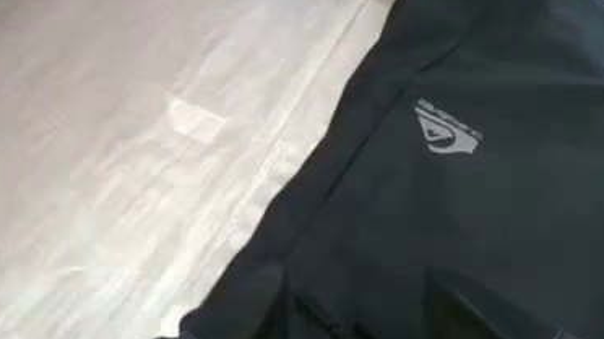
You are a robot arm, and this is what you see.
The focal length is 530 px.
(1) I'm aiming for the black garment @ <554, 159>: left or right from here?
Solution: right
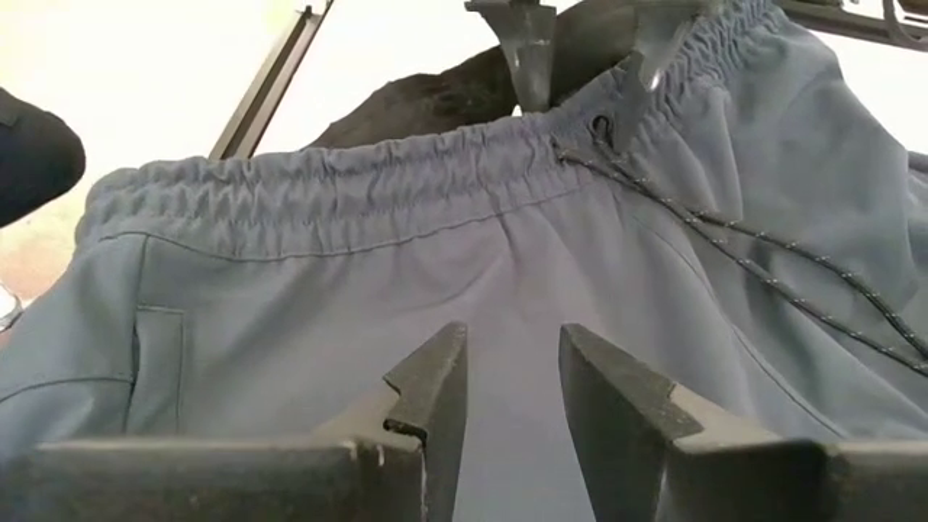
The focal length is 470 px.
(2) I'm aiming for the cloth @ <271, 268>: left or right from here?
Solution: left
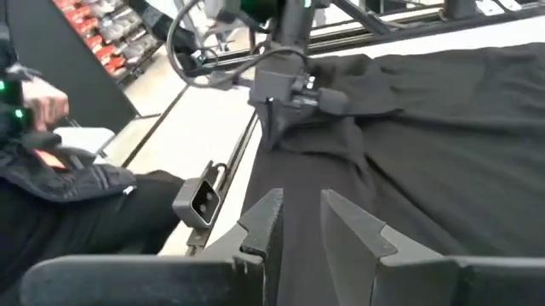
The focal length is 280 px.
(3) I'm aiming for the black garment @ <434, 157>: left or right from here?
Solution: right
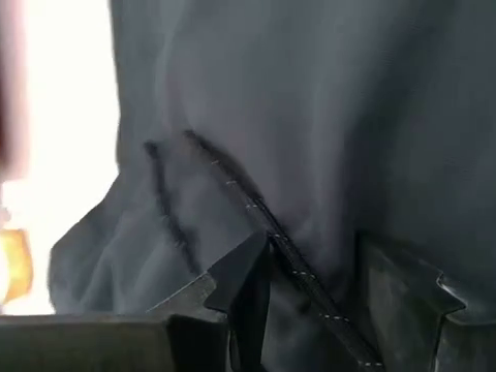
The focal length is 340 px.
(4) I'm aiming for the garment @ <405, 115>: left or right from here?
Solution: right
